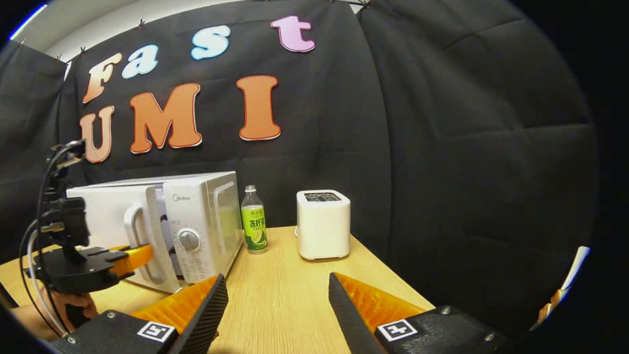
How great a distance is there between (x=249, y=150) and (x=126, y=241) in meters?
0.58

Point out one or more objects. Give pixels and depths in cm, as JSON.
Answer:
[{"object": "green-labelled bottle", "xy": [253, 220], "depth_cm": 53.9}, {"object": "microwave", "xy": [204, 216], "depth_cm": 33.0}, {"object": "white toaster", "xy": [322, 223], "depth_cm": 47.3}]

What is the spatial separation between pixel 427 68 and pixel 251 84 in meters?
0.70

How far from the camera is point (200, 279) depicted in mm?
338

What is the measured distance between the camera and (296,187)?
2.690ft

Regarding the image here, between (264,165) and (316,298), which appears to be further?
(264,165)

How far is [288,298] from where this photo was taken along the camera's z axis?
0.33 m

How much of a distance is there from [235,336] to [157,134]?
85.8 centimetres

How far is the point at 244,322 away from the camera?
253mm

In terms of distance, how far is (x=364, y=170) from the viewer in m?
0.85

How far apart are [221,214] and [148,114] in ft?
2.25

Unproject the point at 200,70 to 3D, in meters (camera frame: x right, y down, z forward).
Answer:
(-0.452, -0.517, 0.701)

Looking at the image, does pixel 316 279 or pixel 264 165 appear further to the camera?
pixel 264 165

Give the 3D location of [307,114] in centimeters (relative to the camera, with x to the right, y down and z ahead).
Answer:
(-2.1, -27.4, 80.5)

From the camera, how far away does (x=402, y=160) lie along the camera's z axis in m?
0.80

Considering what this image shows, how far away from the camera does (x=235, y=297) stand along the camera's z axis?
12.85 inches

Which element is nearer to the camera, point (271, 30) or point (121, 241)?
point (121, 241)

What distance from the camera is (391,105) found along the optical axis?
816 mm
